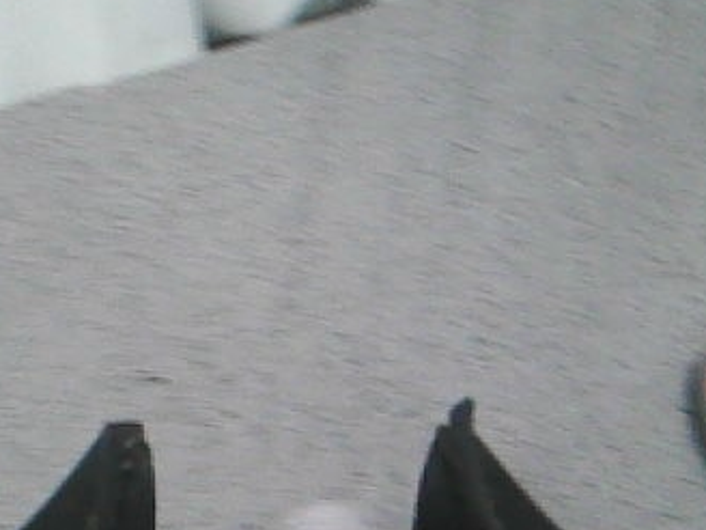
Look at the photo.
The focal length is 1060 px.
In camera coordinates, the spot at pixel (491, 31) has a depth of 54 cm.
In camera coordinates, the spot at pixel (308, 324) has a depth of 40 cm.
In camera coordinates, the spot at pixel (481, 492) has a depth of 10 cm.
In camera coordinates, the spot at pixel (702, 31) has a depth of 57 cm.
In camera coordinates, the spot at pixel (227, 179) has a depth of 44 cm.
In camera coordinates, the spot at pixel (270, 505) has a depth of 34 cm.
